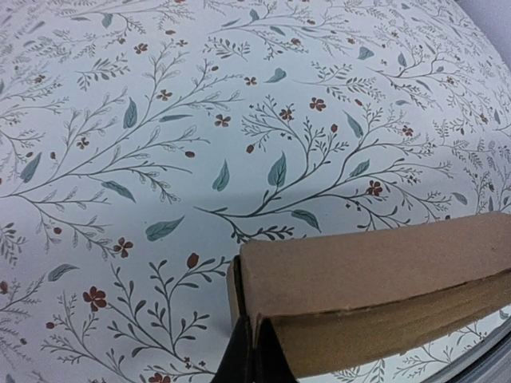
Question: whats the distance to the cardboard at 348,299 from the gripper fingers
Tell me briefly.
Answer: Looks like 0.041 meters.

